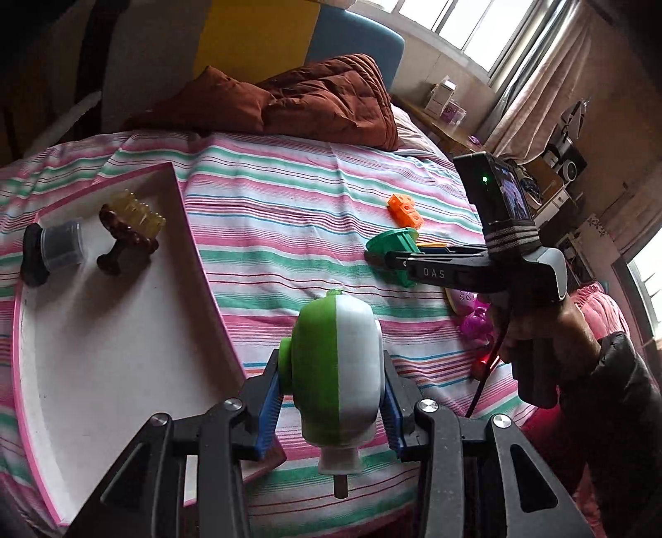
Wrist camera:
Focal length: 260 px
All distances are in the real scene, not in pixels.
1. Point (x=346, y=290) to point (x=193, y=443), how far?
Around 192 millimetres
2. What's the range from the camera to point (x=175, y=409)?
Around 133 millimetres
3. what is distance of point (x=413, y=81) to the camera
Around 954 millimetres
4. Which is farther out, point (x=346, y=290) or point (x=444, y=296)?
Point (x=444, y=296)
